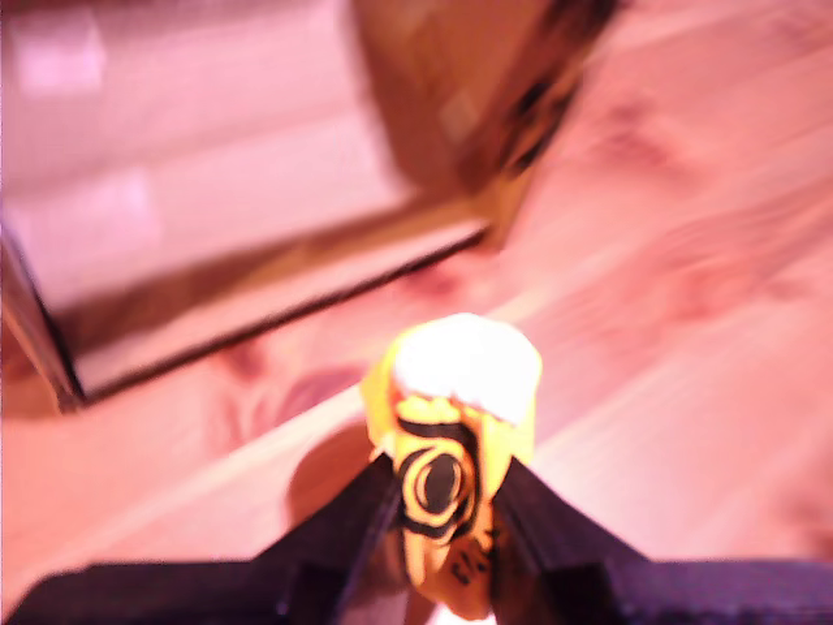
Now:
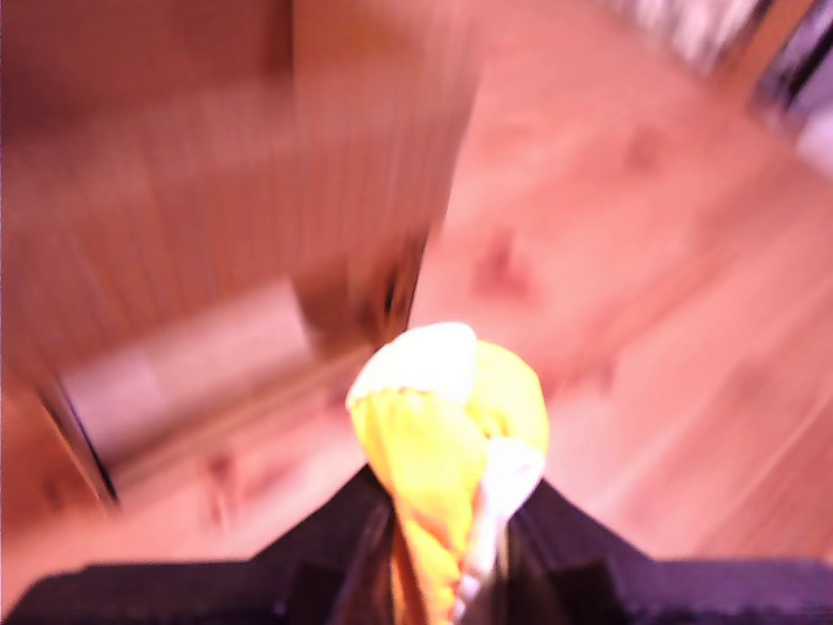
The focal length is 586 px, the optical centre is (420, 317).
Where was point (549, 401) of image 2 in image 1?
[709, 315]
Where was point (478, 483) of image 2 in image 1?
moved
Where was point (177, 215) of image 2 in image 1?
out of view
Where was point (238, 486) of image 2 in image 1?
[269, 381]
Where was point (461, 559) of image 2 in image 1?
moved
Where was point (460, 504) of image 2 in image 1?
moved
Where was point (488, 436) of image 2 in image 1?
moved
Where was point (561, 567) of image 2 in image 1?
on the gripper
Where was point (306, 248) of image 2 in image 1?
out of view
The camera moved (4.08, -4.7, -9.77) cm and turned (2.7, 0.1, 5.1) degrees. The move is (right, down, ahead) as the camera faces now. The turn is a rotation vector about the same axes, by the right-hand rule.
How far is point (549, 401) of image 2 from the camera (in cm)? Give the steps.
In image 1: (709, 315)
Lens distortion: small
Corrected for the turn = (709, 315) rotated by (-2.7, -0.1, -5.1) degrees = (708, 317)
Parallax in x = 708 - 549 = 159 px
Pixels from centre = 708 - 420 = 288 px
Depth = (focal length · move right - pixels from centre · move ahead) / parallax = (586 · 4.08 - 288 · (-9.77)) / 159 = (2390.88 - (-2813.76)) / 159 = 5204.64 / 159 = 32.7 cm
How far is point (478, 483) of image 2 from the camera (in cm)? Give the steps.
In image 1: it moved, so can't triangulate
Depth ≈ 8.2 cm
